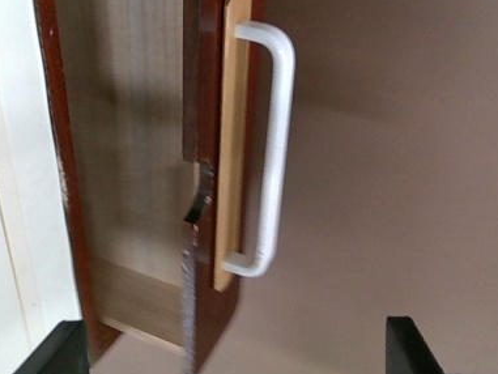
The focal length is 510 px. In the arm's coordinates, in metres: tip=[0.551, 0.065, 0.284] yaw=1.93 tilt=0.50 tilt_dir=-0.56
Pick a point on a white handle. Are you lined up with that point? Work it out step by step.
White handle: pixel (271, 37)
Going straight down, the gripper lands at: (397, 55)
Offset right in the image ≈ -0.043 m
Offset up in the image ≈ 0.049 m
Image right, in the arm's axes = (cos(yaw), sin(yaw)) = (cos(1.93), sin(1.93)) = (-0.352, 0.936)
Image up, in the arm's axes = (-sin(yaw), cos(yaw)) = (-0.936, -0.352)
Move = offset right × image right + offset up × image up = -0.043 × (-0.352, 0.936) + 0.049 × (-0.936, -0.352) = (-0.031, -0.057) m
Goal = tip + move = (0.551, 0.065) + (-0.031, -0.057) = (0.520, 0.008) m
Distance to move = √((-0.031)² + (-0.057)²) = 0.065 m
Lined up (within 0.02 m)? 0.065 ≥ 0.02, so no
